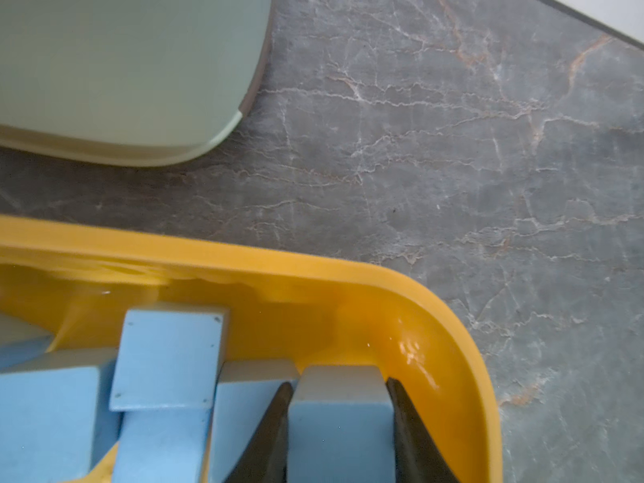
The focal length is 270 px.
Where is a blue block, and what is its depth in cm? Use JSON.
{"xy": [339, 430], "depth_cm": 7.4}
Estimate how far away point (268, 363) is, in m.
0.12
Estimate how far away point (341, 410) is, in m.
0.07
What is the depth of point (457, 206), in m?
0.17
